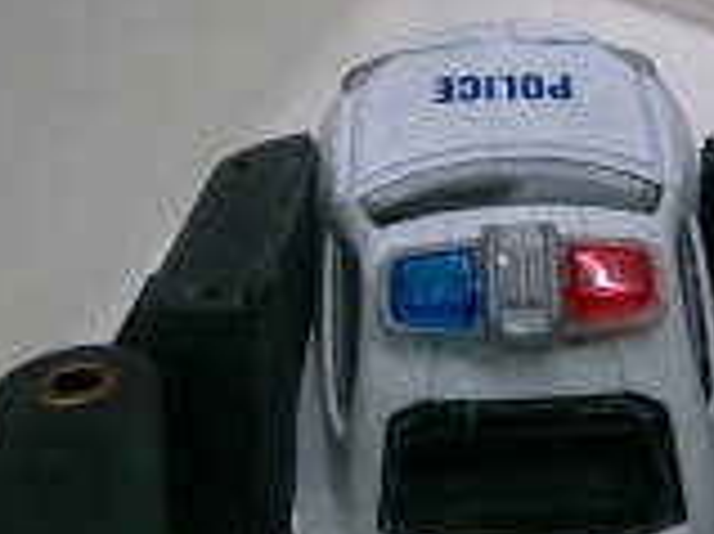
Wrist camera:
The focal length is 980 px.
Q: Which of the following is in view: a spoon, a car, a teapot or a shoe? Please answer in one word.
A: Car
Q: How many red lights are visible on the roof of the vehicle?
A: There is one red light visible on the roof.
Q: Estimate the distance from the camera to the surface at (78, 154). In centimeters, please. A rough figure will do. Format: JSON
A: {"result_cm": 22}
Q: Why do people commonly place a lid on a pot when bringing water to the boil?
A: A lid keeps heat inside the pot, so the water boils sooner.
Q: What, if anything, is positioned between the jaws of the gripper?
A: A toy car is positioned between the jaws of the gripper.
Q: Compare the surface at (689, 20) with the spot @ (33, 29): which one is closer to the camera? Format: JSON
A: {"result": "spot @ (33, 29)"}
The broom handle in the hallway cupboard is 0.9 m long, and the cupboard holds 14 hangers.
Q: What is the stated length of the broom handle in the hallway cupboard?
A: The stated length of the broom handle is 0.9 m.
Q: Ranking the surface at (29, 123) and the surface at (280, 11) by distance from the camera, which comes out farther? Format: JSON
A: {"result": "surface at (280, 11)"}
